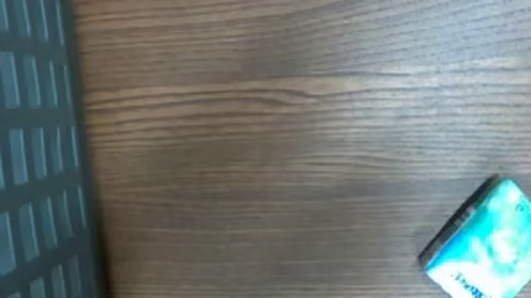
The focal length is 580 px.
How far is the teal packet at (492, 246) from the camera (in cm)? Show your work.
Real size ≈ 5.5 cm
Edges: (456, 215), (530, 279)
Size in pixels = √((530 - 456)² + (279 - 215)²) = 98 px
Depth = focal length × real size / size in pixels = 580 × 5.5 / 98 = 32.6 cm
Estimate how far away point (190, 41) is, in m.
0.375
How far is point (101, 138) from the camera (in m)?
0.387
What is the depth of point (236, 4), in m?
0.370
